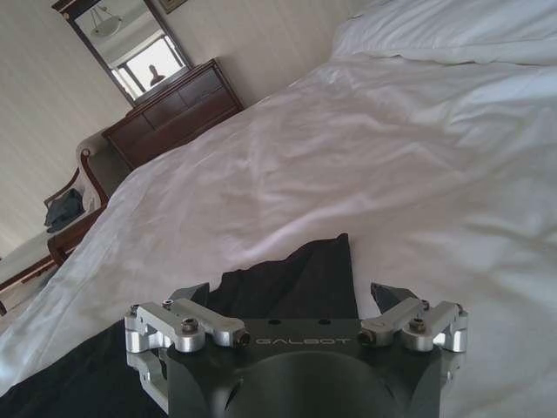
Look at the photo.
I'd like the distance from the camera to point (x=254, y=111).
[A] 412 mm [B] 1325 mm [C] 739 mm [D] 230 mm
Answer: B
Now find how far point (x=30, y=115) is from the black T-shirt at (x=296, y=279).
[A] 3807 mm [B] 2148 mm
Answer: A
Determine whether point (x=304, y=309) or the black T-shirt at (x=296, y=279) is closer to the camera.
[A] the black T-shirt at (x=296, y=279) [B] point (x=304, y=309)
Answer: B
